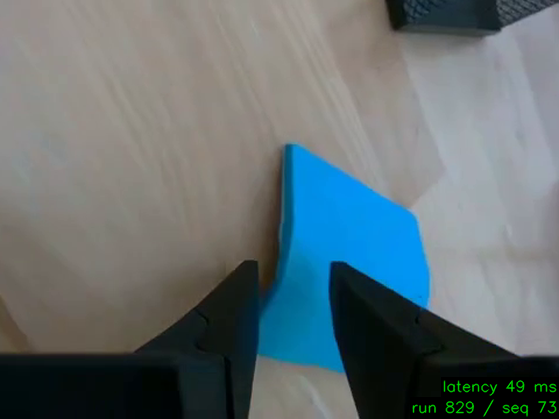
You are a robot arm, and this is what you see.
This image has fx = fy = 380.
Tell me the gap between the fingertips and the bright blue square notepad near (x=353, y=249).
1.5 inches.
